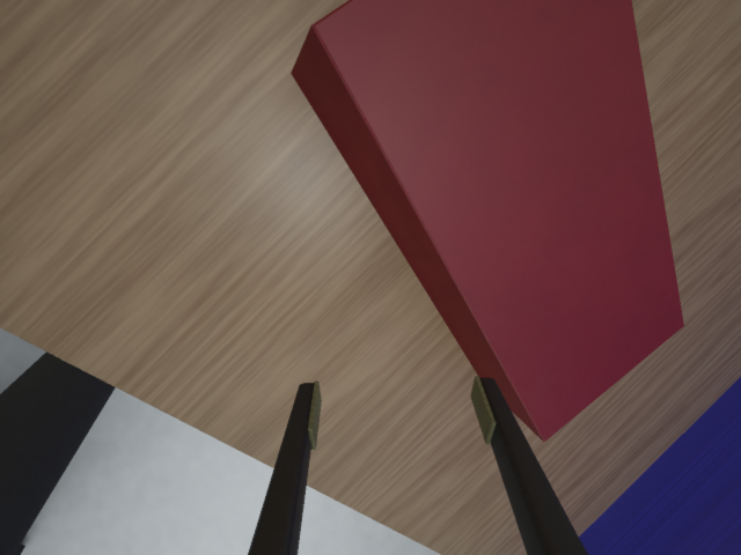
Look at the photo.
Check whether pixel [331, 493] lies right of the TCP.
No.
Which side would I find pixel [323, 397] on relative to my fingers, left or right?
Left.
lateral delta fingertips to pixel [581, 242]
Right by 9.7cm.
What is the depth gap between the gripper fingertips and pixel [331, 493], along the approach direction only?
3.9cm.
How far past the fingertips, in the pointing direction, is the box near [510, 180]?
5.5cm.
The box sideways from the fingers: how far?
Right by 5.1cm.
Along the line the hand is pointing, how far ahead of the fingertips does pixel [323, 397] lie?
6.0cm.
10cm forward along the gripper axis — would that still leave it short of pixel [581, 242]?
No.
